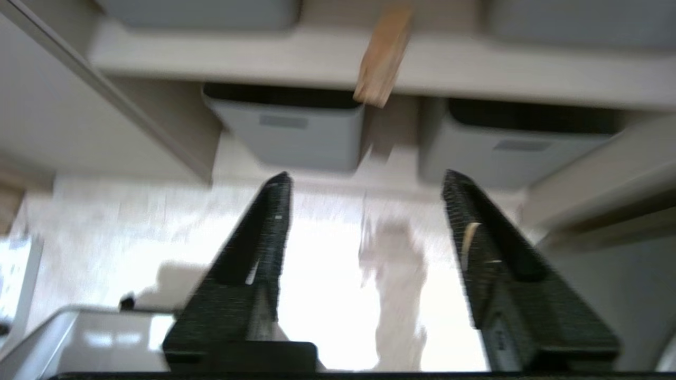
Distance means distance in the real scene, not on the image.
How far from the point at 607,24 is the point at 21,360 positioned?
0.865 metres

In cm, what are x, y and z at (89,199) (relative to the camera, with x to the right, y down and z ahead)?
(-62.2, 2.7, 84.3)

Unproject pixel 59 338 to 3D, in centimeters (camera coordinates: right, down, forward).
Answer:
(-41.5, 22.2, 50.2)

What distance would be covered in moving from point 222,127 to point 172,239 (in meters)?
0.293

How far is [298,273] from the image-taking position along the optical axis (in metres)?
0.773

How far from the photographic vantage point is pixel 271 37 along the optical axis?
0.422m

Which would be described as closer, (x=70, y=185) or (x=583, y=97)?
(x=583, y=97)

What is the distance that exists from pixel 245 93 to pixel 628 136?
1.872 ft

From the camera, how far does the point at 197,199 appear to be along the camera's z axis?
837mm

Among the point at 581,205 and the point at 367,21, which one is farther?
the point at 581,205

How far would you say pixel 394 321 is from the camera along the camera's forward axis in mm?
738

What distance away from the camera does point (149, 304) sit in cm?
76.9

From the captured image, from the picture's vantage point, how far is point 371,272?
771 mm

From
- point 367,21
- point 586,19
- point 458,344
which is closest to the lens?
point 586,19

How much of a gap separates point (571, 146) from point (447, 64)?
26.7cm

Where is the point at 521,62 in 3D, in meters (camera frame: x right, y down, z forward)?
(0.215, -0.150, 0.400)

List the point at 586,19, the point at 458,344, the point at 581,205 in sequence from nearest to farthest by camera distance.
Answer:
the point at 586,19, the point at 581,205, the point at 458,344

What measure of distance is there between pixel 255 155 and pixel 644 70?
0.634 meters

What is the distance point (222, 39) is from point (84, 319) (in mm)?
456

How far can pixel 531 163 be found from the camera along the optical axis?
595mm

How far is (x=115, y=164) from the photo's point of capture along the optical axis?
732mm

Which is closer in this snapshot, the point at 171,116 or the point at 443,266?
the point at 171,116

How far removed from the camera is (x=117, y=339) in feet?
1.636
